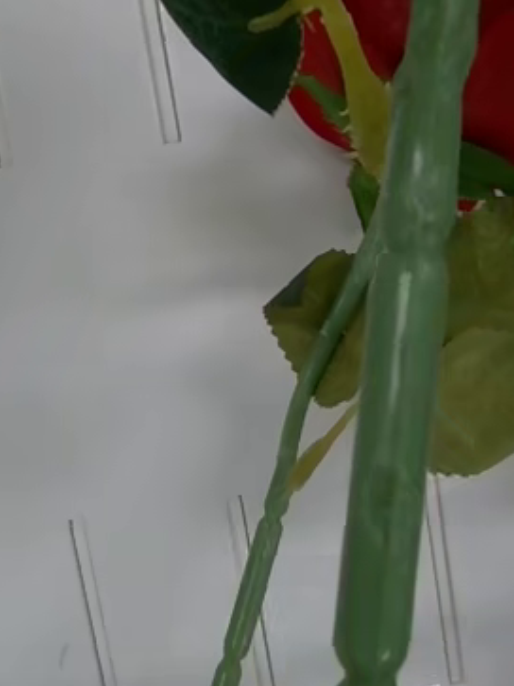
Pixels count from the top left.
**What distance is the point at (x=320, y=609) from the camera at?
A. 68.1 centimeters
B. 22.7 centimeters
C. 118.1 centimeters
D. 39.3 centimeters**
B

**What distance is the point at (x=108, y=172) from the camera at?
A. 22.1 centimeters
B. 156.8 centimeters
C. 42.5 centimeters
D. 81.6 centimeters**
A

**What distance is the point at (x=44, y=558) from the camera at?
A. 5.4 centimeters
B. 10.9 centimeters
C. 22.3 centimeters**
C

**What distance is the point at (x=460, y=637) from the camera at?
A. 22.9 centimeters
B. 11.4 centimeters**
A

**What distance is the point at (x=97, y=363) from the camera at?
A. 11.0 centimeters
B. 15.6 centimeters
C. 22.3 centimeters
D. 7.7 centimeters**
C

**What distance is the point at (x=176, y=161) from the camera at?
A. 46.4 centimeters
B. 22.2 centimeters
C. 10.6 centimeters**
B

